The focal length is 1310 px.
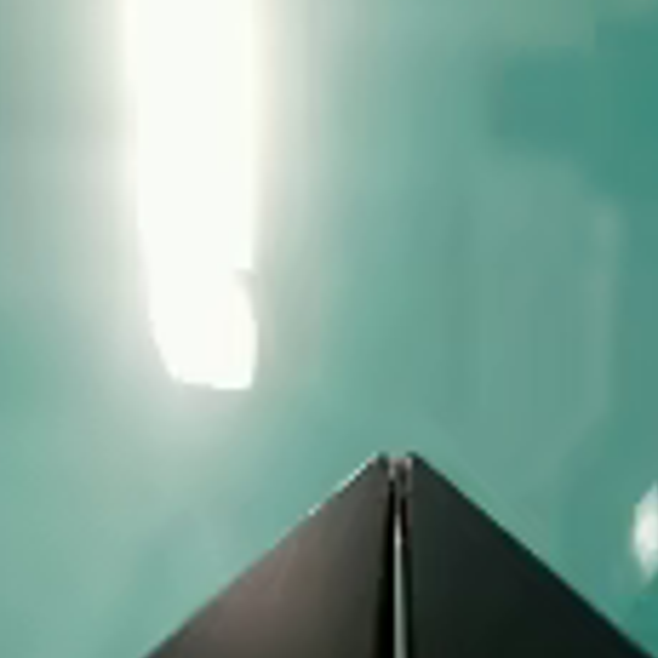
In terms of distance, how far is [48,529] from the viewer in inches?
13.35

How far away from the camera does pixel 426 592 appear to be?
0.136m

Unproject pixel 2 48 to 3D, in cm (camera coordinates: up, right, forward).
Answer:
(6.5, -7.6, 30.4)

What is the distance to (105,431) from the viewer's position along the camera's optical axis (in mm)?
328

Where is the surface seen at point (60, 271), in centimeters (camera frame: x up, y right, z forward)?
(1.4, -6.5, 31.8)

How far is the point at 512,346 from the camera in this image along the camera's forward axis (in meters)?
0.298

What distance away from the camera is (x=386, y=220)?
0.296 meters

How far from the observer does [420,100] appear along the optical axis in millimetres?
285

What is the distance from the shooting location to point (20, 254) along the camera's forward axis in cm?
31.9

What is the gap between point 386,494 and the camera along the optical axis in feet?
0.512

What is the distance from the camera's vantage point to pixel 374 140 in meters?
0.290

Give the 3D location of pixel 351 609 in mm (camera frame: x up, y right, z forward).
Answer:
(-26, 2, 122)
